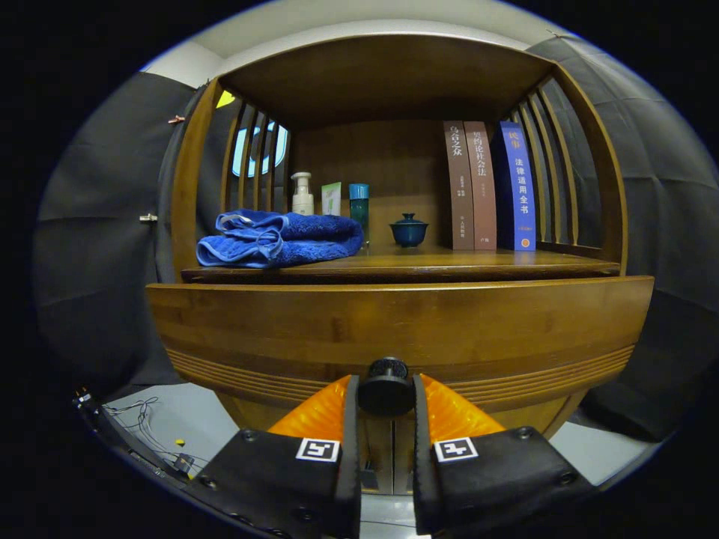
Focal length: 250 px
<question>Give me the depth of the teal bottle located at (359, 208).</question>
<answer>Approximately 17.6 inches.</answer>
<question>In the actual world, point (304, 208) is how far from the countertop located at (487, 262)?</question>
<answer>~14.5 inches</answer>
<question>Checking: how far is the countertop located at (487, 262) from my camera right now?</question>
<answer>Its depth is about 7.9 inches.</answer>
<question>Okay, point (228, 263) versus the white pump bottle located at (302, 195): which one's closer to the camera?</question>
<answer>Pretty sure it's point (228, 263).</answer>
<question>Camera distance of the dark lidded cup located at (409, 230)?</question>
<answer>Estimated at 16.7 inches.</answer>
<question>Tell me the distance from the viewpoint to point (318, 104).</question>
<answer>I'd say 15.9 inches.</answer>
